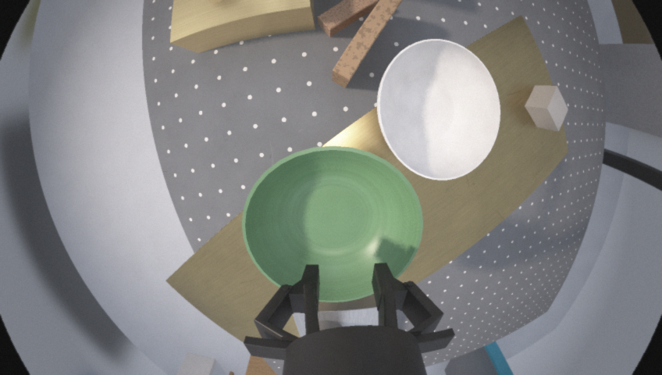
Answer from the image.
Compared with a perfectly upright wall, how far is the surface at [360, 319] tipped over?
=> 90°
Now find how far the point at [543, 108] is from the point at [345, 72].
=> 218 millimeters
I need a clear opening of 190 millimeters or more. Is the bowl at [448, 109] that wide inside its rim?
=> No
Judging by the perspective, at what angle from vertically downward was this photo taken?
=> 20°
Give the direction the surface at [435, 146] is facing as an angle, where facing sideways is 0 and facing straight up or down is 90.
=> 45°
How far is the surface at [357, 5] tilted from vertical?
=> 89°
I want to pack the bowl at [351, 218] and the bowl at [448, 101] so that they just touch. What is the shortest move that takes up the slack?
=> 6 millimeters
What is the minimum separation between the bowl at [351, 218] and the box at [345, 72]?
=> 46 millimeters
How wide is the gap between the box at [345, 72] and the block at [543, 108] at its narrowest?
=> 184 millimeters
